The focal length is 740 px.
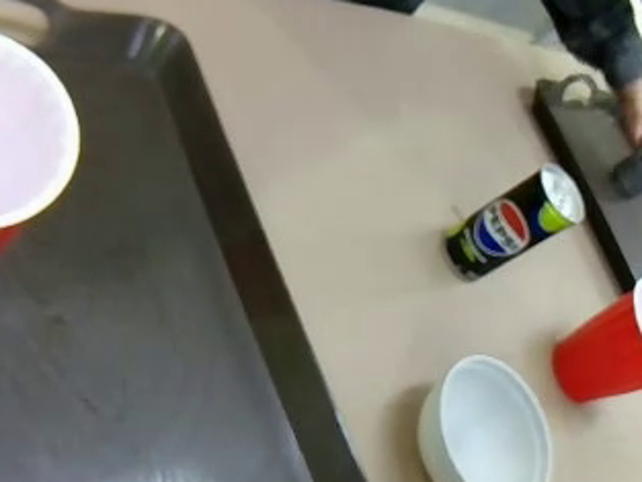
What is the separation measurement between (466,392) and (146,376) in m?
0.267

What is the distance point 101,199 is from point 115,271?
46 mm

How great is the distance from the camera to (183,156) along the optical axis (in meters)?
0.485

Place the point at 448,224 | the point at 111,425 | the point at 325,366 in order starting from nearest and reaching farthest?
1. the point at 111,425
2. the point at 325,366
3. the point at 448,224

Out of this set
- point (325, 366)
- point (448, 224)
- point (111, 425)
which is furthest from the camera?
point (448, 224)

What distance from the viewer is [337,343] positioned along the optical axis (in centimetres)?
53.6

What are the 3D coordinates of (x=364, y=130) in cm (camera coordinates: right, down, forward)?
(3.9, -10.2, 67.7)

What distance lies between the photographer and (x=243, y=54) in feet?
1.944

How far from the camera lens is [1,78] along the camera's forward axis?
0.295 metres

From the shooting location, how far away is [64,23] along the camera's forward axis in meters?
0.448

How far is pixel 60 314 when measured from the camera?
1.249 ft

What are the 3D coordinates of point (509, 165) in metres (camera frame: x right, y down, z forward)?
(0.223, -0.092, 0.864)

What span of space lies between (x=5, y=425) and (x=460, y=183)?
54.3 cm

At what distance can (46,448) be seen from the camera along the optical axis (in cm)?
34.4

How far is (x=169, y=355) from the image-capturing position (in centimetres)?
41.9

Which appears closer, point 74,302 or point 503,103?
point 74,302

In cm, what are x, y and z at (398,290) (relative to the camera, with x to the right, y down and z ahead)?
(6.5, 4.1, 61.9)

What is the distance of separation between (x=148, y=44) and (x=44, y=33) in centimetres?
7.3

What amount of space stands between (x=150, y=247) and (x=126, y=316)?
50mm

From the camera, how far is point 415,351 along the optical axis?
59.9 centimetres

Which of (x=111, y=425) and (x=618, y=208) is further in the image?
(x=618, y=208)

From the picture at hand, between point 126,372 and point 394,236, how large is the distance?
0.316 meters

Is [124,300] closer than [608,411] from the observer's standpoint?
Yes
